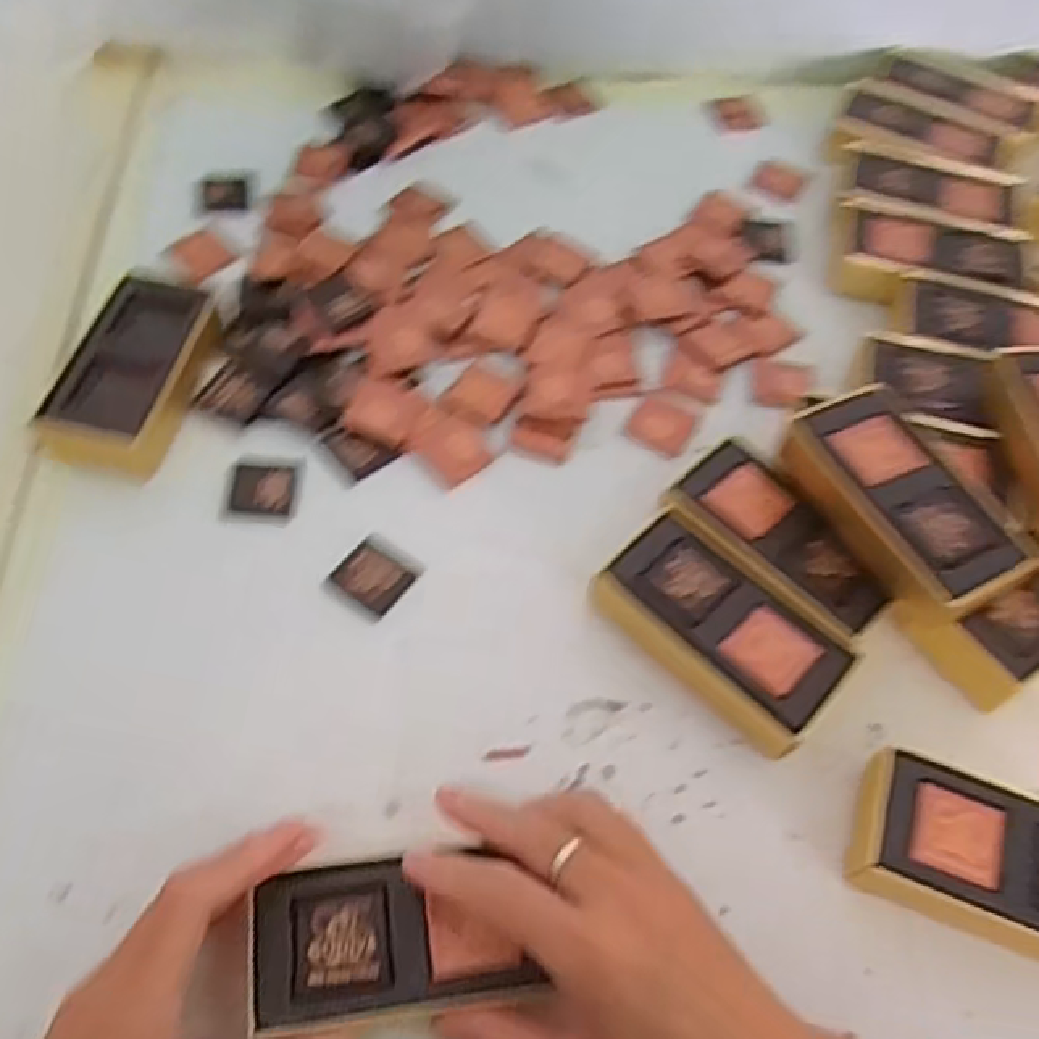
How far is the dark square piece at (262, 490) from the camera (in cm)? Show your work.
Endpoints: (228, 490), (297, 490)
Actual span ≈ 3.5 cm
Span in the image = 297 − 228 = 69 px
Focal length ≈ 940 px
Depth = focal length × actual span ÷ span in the image = 940 × 3.5 ÷ 69 = 47.7 cm
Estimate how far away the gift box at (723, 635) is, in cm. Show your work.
Endpoints: (612, 558), (818, 714)
Actual span ≈ 11.9 cm
Span in the image = √((818 − 612)² + (714 − 558)²) = 258 px
Depth = focal length × actual span ÷ span in the image = 940 × 11.9 ÷ 258 = 43.4 cm
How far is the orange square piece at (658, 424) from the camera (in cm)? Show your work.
Endpoints: (634, 408), (692, 437)
Actual span ≈ 3.6 cm
Span in the image = √((692 − 634)² + (437 − 408)²) = 65 px
Depth = focal length × actual span ÷ span in the image = 940 × 3.6 ÷ 65 = 52.1 cm
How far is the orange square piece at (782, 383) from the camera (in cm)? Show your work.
Endpoints: (750, 383), (813, 383)
Actual span ≈ 3.5 cm
Span in the image = 813 − 750 = 63 px
Depth = focal length × actual span ÷ span in the image = 940 × 3.5 ÷ 63 = 52.2 cm
